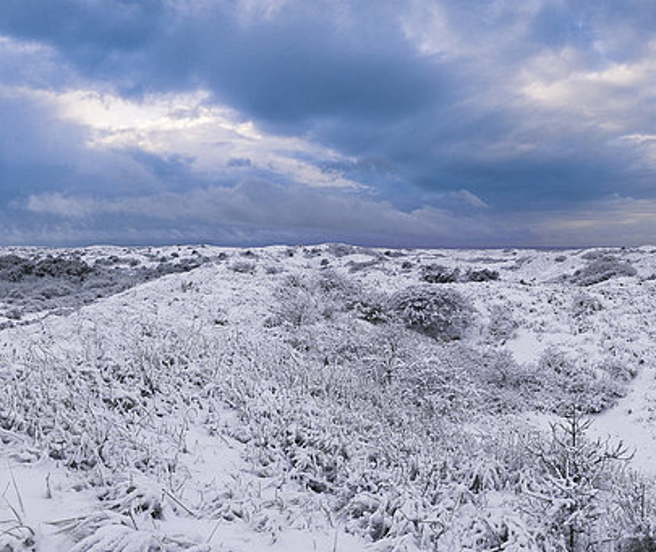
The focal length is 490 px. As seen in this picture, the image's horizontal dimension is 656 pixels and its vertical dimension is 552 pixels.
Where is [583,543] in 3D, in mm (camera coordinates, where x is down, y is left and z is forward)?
(2524, -2396, 5250)

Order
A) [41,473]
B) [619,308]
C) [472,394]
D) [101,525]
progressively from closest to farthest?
[101,525] → [41,473] → [472,394] → [619,308]

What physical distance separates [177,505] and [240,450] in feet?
6.13

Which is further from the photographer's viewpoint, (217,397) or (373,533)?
(217,397)

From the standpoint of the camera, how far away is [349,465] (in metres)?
6.24

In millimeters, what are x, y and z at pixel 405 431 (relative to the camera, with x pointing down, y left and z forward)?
(2398, -1155, 8091)

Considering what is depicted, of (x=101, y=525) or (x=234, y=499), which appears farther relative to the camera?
(x=234, y=499)

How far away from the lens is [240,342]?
455 inches

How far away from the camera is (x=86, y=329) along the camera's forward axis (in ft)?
33.0

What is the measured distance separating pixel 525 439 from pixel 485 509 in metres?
3.55

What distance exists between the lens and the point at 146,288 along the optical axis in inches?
735

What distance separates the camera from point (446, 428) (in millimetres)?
9172

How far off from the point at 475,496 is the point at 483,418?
17.2 feet

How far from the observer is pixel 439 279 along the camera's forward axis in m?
28.9

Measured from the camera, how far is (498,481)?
6.60 m

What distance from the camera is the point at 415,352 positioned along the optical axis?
14.3 meters

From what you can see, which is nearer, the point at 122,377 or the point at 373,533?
the point at 373,533

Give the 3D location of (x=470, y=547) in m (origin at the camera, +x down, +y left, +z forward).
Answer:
(2.26, -1.16, 4.50)

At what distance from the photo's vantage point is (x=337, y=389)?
31.2ft

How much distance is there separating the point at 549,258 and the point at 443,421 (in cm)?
3589

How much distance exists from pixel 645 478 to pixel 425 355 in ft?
19.6

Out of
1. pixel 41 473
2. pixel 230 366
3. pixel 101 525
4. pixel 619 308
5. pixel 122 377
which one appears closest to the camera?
pixel 101 525

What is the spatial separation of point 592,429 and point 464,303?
7.95m
